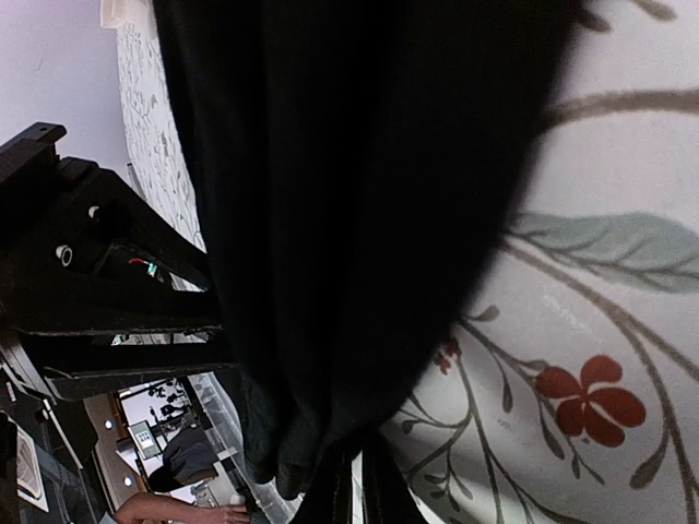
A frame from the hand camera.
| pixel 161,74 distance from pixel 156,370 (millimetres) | 167 |
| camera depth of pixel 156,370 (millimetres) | 115 |
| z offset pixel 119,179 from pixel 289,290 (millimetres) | 49 |
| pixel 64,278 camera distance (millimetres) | 85 |
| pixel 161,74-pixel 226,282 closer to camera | pixel 226,282 |
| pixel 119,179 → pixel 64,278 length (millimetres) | 50 |
